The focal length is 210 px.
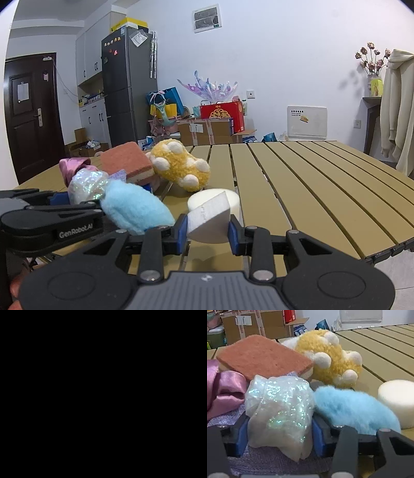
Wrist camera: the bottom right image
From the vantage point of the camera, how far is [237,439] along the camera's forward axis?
100 mm

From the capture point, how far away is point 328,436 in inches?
4.21

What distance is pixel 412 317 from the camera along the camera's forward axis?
6.234 feet

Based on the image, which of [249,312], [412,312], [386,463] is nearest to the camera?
[386,463]

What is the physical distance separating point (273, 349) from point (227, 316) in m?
1.461

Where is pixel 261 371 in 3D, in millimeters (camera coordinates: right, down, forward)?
(-51, -23, 214)

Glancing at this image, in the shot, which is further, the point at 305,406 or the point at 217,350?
the point at 217,350

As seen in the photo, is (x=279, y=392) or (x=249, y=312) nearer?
(x=279, y=392)

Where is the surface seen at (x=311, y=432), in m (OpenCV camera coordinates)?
(0.001, 0.025, 0.133)

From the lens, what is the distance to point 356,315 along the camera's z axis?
1.950 meters

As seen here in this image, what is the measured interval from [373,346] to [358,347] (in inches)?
1.55

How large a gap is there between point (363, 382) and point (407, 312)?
1.976 metres

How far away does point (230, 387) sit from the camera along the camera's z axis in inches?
6.86

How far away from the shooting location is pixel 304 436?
0.426 ft

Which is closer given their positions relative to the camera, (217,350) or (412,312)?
(217,350)

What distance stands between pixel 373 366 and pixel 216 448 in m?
0.341

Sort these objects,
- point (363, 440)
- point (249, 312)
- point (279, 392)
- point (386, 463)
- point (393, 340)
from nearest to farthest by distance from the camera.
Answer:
1. point (386, 463)
2. point (363, 440)
3. point (279, 392)
4. point (393, 340)
5. point (249, 312)

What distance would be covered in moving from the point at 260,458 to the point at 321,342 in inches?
6.11

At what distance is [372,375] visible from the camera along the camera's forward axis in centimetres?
34.0

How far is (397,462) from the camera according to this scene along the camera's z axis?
0.071 meters

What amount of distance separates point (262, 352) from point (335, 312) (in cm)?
190.7

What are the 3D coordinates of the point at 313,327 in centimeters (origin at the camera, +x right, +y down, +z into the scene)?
(3.8, -66.5, 204.9)

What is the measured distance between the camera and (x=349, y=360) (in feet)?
0.901
